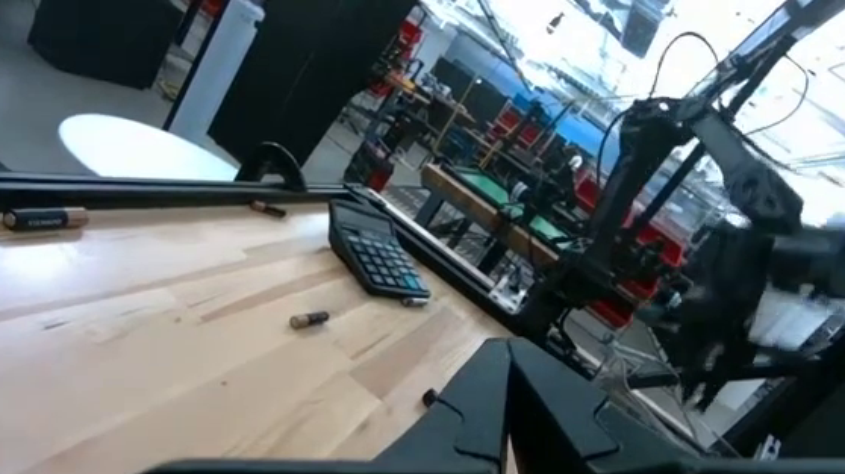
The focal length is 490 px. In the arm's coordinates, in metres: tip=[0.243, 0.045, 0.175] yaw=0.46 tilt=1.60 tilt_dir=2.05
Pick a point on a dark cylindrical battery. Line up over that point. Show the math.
Dark cylindrical battery: at (20, 218)
Where the gripper would land: below the picture
Gap right in the picture ≈ -0.254 m
Gap up in the picture ≈ 0.223 m
Picture right, in the arm's axes = (cos(yaw), sin(yaw)) = (cos(0.46), sin(0.46)) = (0.896, 0.444)
Picture up, in the arm's axes = (-sin(yaw), cos(yaw)) = (-0.444, 0.896)
Move = gap right × picture right + gap up × picture up = -0.254 × (0.896, 0.444) + 0.223 × (-0.444, 0.896) = (-0.327, 0.087) m
Goal = tip + move = (0.243, 0.045) + (-0.327, 0.087) = (-0.084, 0.132) m
Distance to move = √((-0.327)² + 0.087²) = 0.338 m
Already lined up (within 0.02 m)? 0.338 ≥ 0.02, so no
